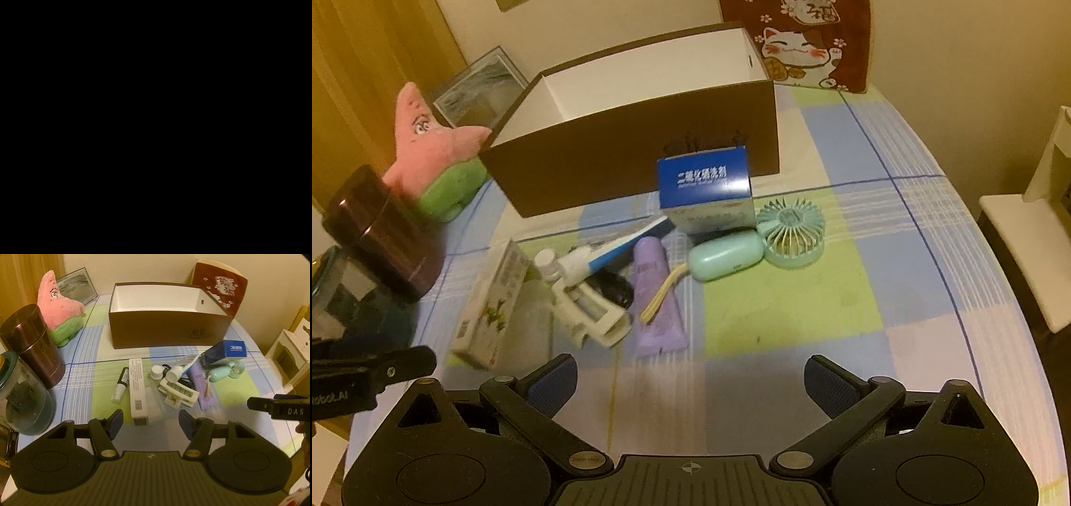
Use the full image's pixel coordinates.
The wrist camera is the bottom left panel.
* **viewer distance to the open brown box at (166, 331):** 366 millimetres.
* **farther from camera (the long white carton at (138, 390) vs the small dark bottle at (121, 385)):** The small dark bottle.
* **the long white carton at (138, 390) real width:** 26 millimetres.
